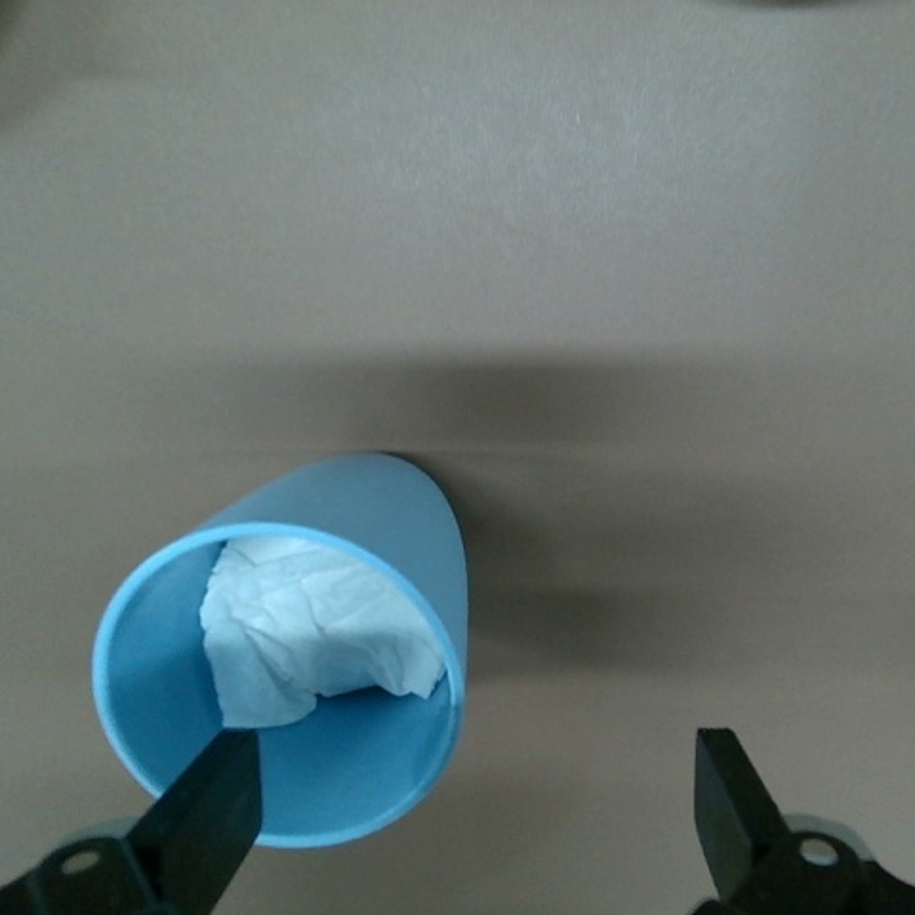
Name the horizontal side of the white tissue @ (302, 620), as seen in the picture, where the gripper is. right
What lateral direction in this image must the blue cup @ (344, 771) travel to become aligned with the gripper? right
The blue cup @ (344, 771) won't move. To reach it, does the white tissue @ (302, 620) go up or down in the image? down
